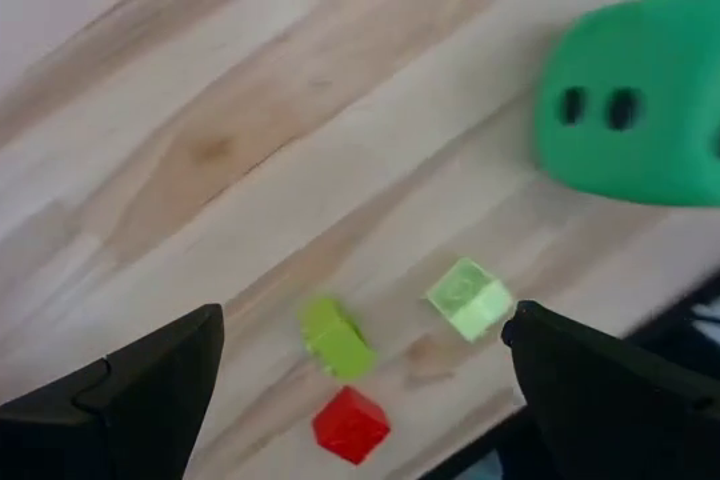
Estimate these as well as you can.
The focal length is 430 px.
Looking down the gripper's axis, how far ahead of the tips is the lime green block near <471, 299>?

approx. 9.9 cm

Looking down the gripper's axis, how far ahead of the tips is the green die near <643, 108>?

approx. 7.2 cm

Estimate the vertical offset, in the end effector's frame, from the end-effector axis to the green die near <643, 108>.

up: 4.9 cm

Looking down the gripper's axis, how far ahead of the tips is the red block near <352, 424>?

approx. 9.4 cm

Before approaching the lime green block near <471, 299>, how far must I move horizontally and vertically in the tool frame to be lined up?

right: 6.3 cm, down: 4.5 cm

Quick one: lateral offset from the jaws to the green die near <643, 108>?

right: 10.9 cm

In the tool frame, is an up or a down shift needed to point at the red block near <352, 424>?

down

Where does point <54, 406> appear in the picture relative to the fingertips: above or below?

below

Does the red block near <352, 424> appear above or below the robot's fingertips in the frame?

below

